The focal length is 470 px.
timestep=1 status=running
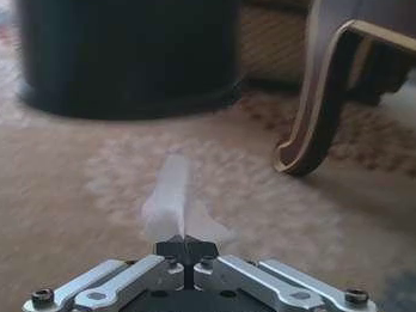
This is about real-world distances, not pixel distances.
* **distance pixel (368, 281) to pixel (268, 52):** 0.83 m
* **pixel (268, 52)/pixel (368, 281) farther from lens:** Pixel (268, 52)
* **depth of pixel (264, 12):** 1.28 m
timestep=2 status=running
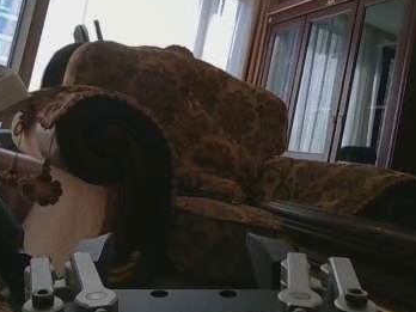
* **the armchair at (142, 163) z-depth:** 1.10 m
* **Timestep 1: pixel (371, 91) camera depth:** 1.58 m
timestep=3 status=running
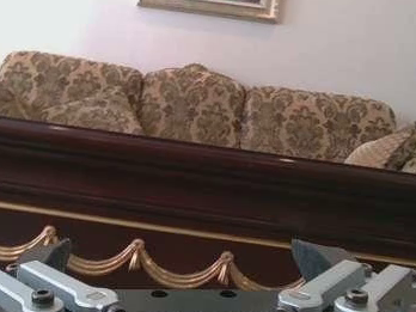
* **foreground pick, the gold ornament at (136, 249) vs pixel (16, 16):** The gold ornament at (136, 249)
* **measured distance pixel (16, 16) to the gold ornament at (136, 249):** 2.45 m
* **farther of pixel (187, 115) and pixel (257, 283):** Pixel (187, 115)
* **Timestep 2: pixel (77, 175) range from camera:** 1.04 m
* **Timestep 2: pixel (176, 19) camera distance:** 3.83 m
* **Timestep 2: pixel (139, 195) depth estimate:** 1.10 m
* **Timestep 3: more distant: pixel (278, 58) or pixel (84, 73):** Pixel (278, 58)
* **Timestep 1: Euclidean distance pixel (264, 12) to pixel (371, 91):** 0.51 m
